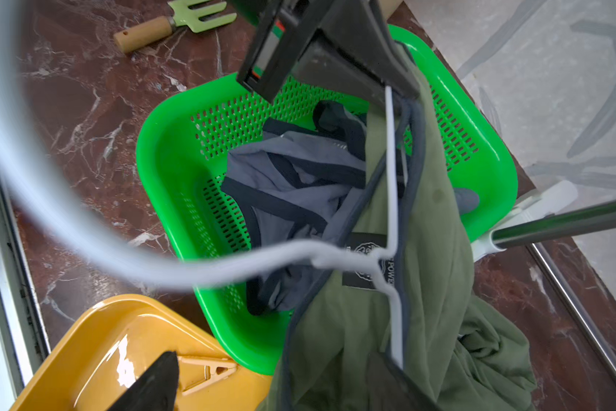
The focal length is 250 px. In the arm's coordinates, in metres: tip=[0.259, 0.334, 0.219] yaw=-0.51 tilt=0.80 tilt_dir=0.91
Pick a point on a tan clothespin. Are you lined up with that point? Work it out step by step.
Tan clothespin: pixel (219, 369)
Where the gripper would land if lowered vertically: (250, 333)
Offset right in the picture ≈ -0.026 m
Offset up in the picture ≈ -0.039 m
Picture right, in the arm's axes = (cos(yaw), sin(yaw)) = (cos(-0.51), sin(-0.51)) = (0.873, -0.488)
Picture up, in the arm's axes = (-sin(yaw), cos(yaw)) = (0.488, 0.873)
Move = offset right × picture right + offset up × picture up = -0.026 × (0.873, -0.488) + (-0.039) × (0.488, 0.873) = (-0.042, -0.021) m
Target = tip + move = (0.259, 0.334) + (-0.042, -0.021) = (0.217, 0.313) m
Distance to move = √((-0.042)² + (-0.021)²) = 0.047 m
Lined up (within 0.02 m)? 0.047 ≥ 0.02, so no
